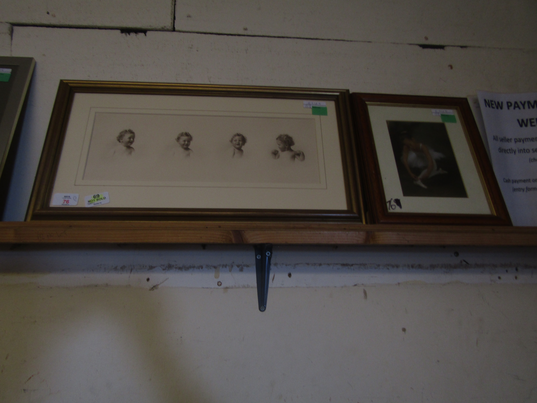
### The black metal shelf bracket less wide than 1.1 cm?
No.

### How long is the dark brown frame near (189, 214) (centimeters)? Leave out the unit.
66.3

### how long is the black metal shelf bracket
(Unit: centimeters) Leave out the unit.
13.6

